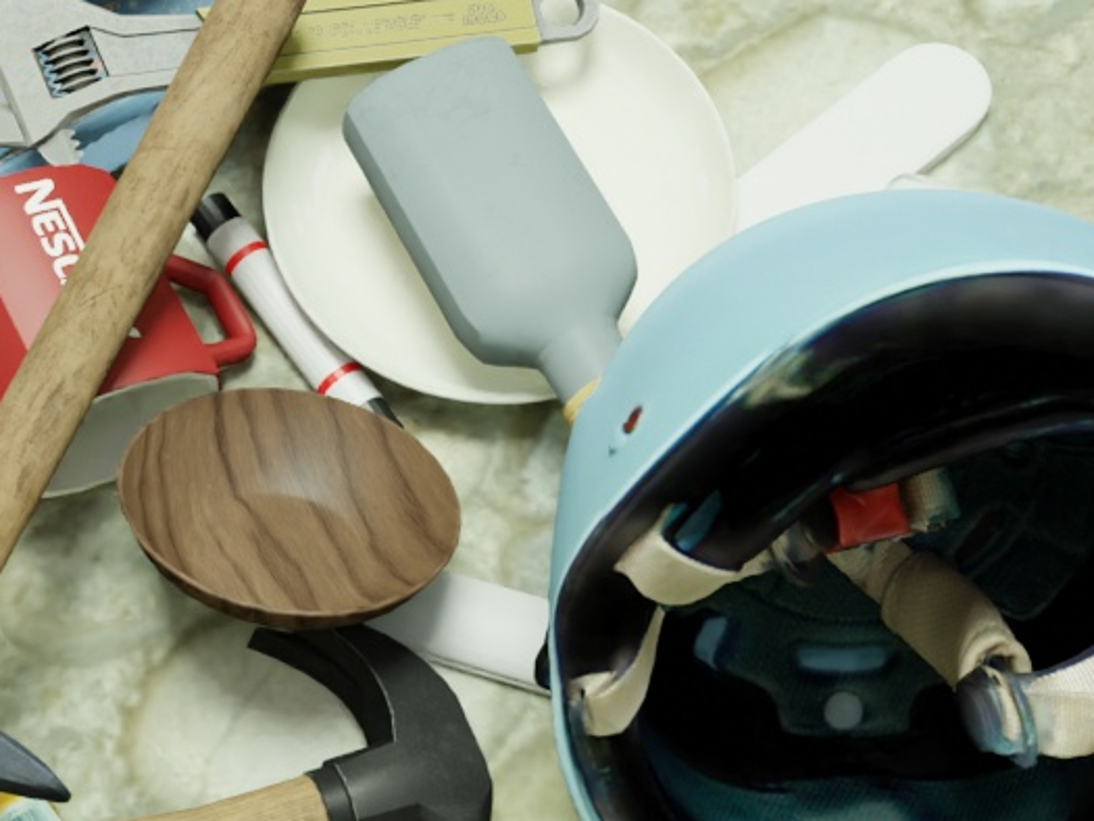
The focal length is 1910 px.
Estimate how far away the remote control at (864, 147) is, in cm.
76.2
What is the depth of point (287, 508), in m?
0.651
